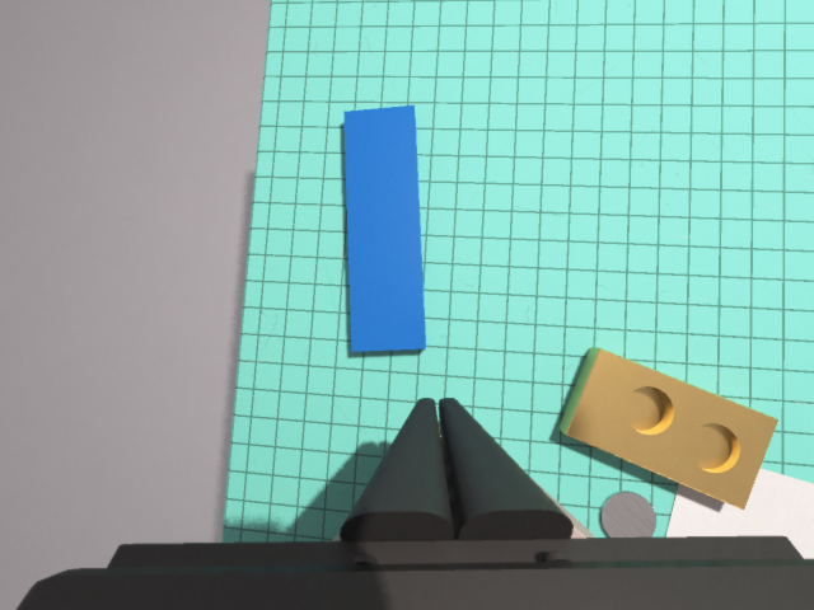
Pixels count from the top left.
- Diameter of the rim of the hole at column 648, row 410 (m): 0.018
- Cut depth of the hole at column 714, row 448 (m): 0.004
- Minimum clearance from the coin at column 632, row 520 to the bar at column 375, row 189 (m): 0.093
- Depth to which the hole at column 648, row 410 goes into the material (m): 0.007
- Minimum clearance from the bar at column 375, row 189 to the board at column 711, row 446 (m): 0.062
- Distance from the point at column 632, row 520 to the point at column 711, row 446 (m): 0.041
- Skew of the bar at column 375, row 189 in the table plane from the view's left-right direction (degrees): 88
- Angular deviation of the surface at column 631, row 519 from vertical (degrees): 90
